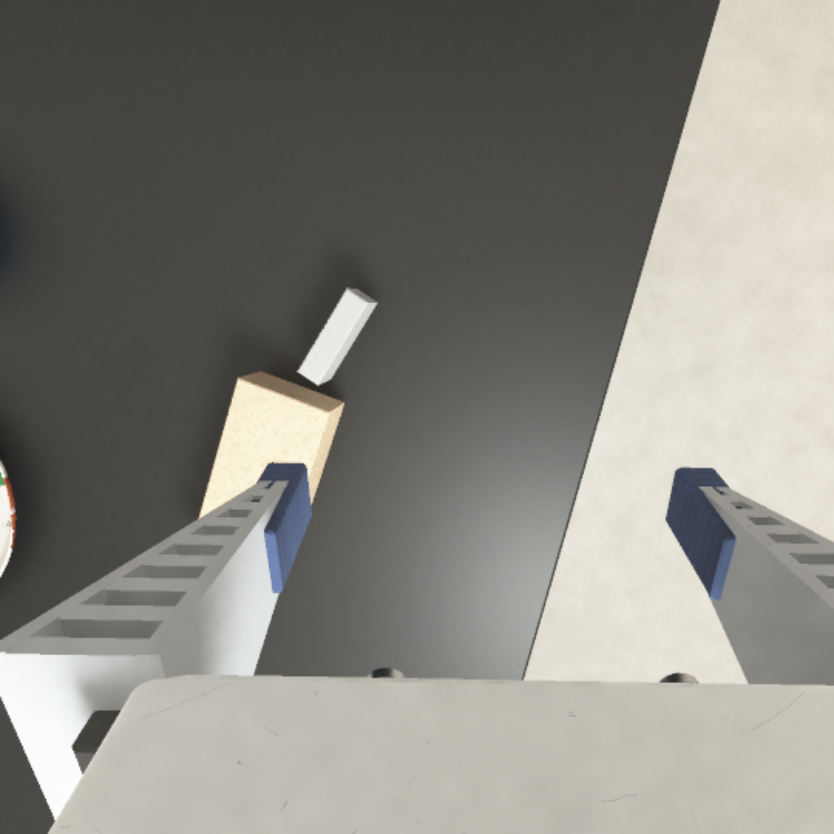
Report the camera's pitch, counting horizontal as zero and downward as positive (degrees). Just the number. 76
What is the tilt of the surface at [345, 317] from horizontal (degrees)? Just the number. 1
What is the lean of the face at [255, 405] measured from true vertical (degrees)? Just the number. 90
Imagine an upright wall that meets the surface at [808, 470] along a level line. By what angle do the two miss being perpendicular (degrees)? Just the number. 0
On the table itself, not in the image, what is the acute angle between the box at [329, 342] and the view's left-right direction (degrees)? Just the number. 57
